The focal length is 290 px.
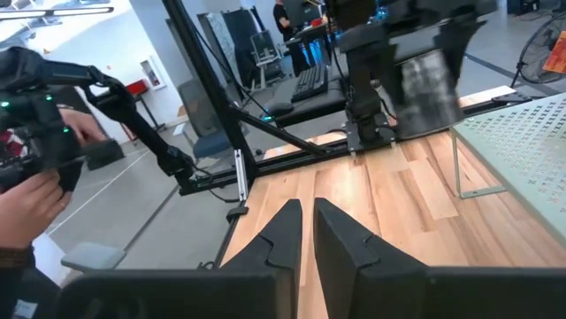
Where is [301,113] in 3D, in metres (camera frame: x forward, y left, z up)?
(1.080, -0.076, 0.184)

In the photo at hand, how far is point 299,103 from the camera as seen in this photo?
115.2cm

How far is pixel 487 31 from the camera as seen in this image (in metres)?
4.033

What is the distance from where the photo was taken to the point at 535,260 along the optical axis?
0.384 m

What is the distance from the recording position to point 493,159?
1.173ft

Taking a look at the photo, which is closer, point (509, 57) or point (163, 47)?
point (509, 57)

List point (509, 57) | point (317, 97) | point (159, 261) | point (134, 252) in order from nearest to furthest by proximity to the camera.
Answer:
point (317, 97)
point (159, 261)
point (134, 252)
point (509, 57)

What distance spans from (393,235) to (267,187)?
15.55 inches

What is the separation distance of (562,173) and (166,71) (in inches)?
195.16

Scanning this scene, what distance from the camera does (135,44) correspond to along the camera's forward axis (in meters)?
4.435

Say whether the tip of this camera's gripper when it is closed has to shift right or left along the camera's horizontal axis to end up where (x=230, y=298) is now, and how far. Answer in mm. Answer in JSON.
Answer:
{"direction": "left", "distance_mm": 17}

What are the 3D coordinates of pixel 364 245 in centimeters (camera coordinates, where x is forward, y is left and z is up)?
(6.9, -2.0, -2.0)

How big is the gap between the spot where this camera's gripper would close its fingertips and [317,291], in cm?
40.6

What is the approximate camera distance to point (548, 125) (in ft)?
1.237

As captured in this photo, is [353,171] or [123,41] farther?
[123,41]

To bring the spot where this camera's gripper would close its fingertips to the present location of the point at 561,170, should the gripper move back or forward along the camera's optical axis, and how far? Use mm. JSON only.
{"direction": "forward", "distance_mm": 198}

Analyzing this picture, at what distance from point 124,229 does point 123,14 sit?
339.3cm

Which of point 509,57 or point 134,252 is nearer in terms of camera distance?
point 134,252

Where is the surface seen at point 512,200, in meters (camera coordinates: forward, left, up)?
(0.477, -0.390, -0.063)

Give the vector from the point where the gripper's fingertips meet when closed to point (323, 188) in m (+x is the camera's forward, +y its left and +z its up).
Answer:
(0.601, -0.094, -0.044)

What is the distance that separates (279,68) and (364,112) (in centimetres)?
330.8

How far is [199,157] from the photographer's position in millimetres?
2577

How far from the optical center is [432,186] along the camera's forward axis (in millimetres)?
574

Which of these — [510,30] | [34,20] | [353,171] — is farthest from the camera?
[34,20]

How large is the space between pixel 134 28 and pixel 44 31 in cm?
139.1

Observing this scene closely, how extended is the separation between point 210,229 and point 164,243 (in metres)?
0.405

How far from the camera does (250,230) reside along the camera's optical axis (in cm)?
66.7
